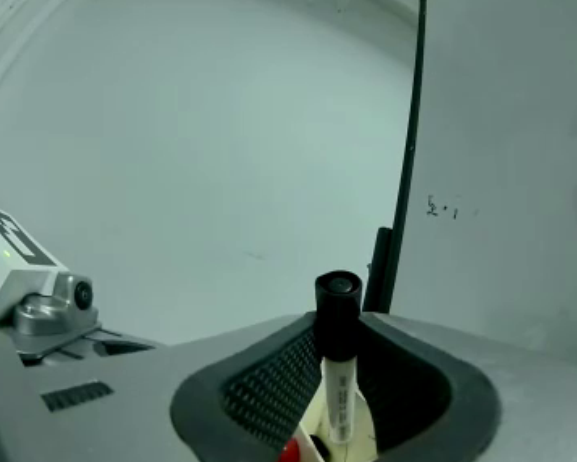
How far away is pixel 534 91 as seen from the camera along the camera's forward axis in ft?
0.406

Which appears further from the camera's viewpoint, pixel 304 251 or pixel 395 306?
pixel 304 251

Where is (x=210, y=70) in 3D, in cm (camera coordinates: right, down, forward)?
(-47.0, -87.6, 118.7)

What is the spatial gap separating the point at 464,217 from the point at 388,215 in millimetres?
1321

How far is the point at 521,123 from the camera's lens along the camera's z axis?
13.8 cm

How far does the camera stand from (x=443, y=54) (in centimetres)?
24.9

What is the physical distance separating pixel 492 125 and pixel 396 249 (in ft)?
0.566

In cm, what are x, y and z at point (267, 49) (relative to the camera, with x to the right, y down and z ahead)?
(-17.0, -109.4, 125.2)

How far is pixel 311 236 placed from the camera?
1.323 metres

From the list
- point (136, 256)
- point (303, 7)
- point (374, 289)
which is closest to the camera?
point (374, 289)

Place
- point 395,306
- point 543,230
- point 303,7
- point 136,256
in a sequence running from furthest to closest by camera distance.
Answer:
point 303,7
point 136,256
point 395,306
point 543,230

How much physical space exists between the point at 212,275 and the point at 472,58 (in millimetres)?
1257

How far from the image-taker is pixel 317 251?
1331mm

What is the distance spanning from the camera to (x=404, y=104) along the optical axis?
57.61 inches

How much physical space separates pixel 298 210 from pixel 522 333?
3.962 feet

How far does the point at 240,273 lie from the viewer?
1248 mm

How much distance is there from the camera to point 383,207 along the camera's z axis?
4.652 ft

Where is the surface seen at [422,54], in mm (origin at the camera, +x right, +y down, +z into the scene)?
(218, -295, 301)

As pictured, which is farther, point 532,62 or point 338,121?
point 338,121

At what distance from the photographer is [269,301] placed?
1.279 metres

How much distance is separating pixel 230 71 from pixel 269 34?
38.6 cm

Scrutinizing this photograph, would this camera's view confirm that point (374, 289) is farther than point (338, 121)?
No

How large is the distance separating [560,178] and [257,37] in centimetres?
165.9
